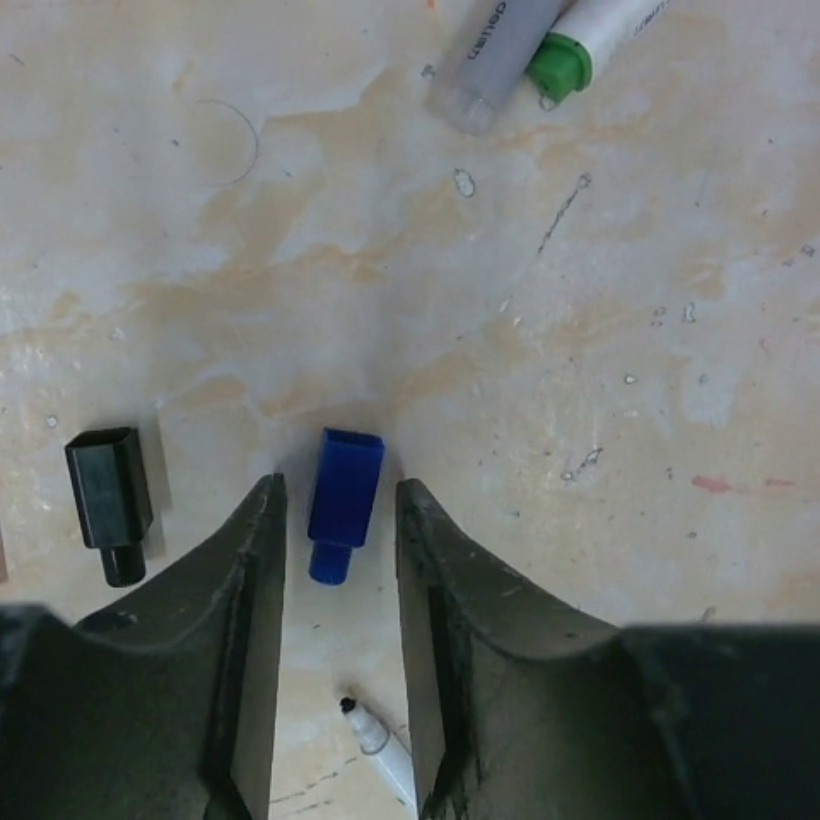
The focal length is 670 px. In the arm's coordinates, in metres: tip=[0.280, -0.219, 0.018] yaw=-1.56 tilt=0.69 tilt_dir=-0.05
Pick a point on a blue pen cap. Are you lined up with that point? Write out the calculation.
Blue pen cap: pixel (349, 470)
Going straight down, the gripper lands at: (344, 496)
Error right in the picture ≈ 0.000 m
Error up in the picture ≈ 0.008 m
Picture right, in the arm's axes = (cos(yaw), sin(yaw)) = (cos(-1.56), sin(-1.56)) = (0.011, -1.000)
Picture up, in the arm's axes = (-sin(yaw), cos(yaw)) = (1.000, 0.011)
Move = error right · picture right + error up · picture up = 0.000 · (0.011, -1.000) + 0.008 · (1.000, 0.011) = (0.008, 0.000) m
Target = tip + move = (0.280, -0.219) + (0.008, 0.000) = (0.288, -0.219) m
Length of the move = √(0.008² + 0.000²) = 0.008 m
Lined up (within 0.02 m)? 0.008 < 0.02, so yes
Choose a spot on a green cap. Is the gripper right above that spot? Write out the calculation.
Green cap: pixel (561, 69)
Going straight down, the gripper lands at: (344, 496)
Error right in the picture ≈ 0.041 m
Error up in the picture ≈ 0.087 m
Picture right, in the arm's axes = (cos(yaw), sin(yaw)) = (cos(-1.56), sin(-1.56)) = (0.011, -1.000)
Picture up, in the arm's axes = (-sin(yaw), cos(yaw)) = (1.000, 0.011)
Move = error right · picture right + error up · picture up = 0.041 · (0.011, -1.000) + 0.087 · (1.000, 0.011) = (0.087, -0.040) m
Target = tip + move = (0.280, -0.219) + (0.087, -0.040) = (0.367, -0.259) m
Length of the move = √(0.087² + (-0.040)²) = 0.096 m
Lined up (within 0.02 m)? 0.096 ≥ 0.02, so no
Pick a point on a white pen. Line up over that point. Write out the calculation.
White pen: pixel (383, 747)
Going straight down, the gripper lands at: (344, 496)
Error right in the picture ≈ 0.009 m
Error up in the picture ≈ -0.065 m
Picture right, in the arm's axes = (cos(yaw), sin(yaw)) = (cos(-1.56), sin(-1.56)) = (0.011, -1.000)
Picture up, in the arm's axes = (-sin(yaw), cos(yaw)) = (1.000, 0.011)
Move = error right · picture right + error up · picture up = 0.009 · (0.011, -1.000) + (-0.065) · (1.000, 0.011) = (-0.065, -0.010) m
Target = tip + move = (0.280, -0.219) + (-0.065, -0.010) = (0.215, -0.229) m
Length of the move = √((-0.065)² + (-0.010)²) = 0.066 m
Lined up to begin with (within 0.02 m)? 0.066 ≥ 0.02, so no
